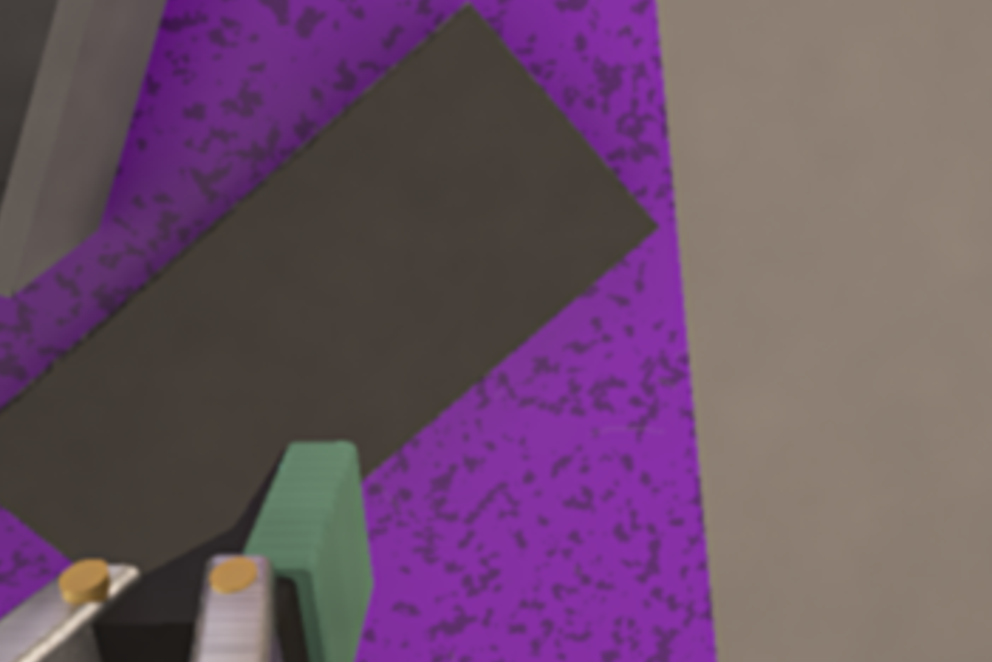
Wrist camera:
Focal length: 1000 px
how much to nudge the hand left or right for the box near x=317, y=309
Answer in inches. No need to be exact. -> About 4 in to the left.
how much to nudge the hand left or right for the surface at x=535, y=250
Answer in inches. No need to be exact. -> About 1 in to the left.
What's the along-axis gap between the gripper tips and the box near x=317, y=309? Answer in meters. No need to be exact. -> The box near x=317, y=309 is 0.14 m ahead.
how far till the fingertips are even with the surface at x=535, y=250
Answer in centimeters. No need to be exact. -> Still 16 cm.
